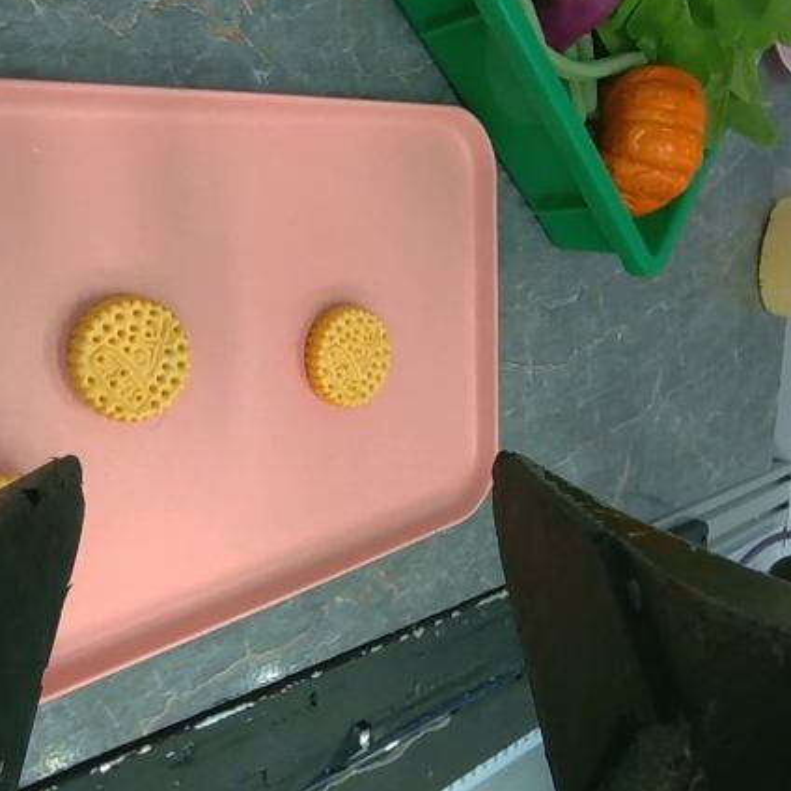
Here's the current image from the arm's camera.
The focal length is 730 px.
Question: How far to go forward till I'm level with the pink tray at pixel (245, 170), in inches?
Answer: 7.2 inches

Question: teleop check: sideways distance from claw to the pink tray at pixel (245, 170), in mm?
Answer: Left by 18 millimeters

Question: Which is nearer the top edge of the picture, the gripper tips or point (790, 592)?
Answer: The gripper tips

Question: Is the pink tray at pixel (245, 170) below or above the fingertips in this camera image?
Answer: Above

